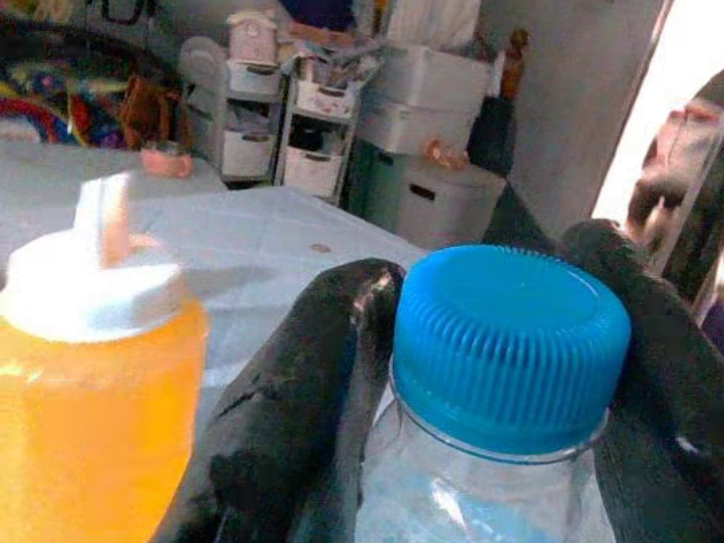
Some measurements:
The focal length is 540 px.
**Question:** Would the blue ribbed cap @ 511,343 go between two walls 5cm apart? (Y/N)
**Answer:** Y

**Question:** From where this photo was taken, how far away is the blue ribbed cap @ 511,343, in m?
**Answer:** roughly 0.065m

